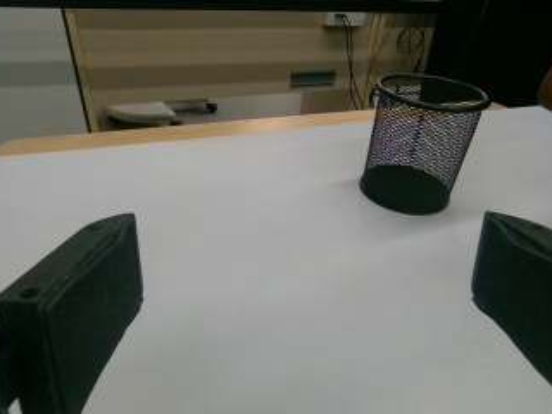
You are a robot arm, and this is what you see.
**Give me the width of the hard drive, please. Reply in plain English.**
I can't spot any hard drive.

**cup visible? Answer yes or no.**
yes

